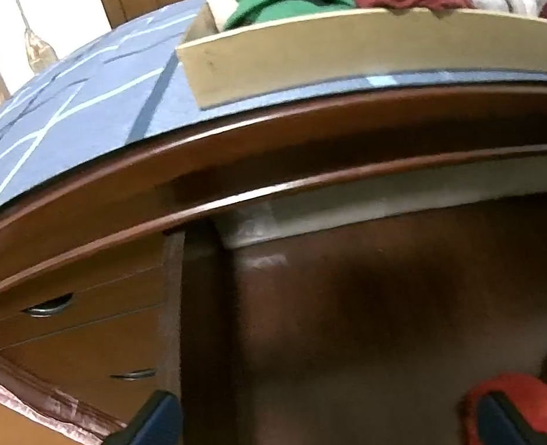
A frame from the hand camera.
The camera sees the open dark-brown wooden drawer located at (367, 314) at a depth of 22.8 centimetres.
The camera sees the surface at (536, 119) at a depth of 14.9 centimetres.
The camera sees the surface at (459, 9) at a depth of 11.5 centimetres.
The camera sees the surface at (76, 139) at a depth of 17.4 centimetres.
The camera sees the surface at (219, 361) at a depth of 20.3 centimetres.
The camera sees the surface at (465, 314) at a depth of 21.1 centimetres.
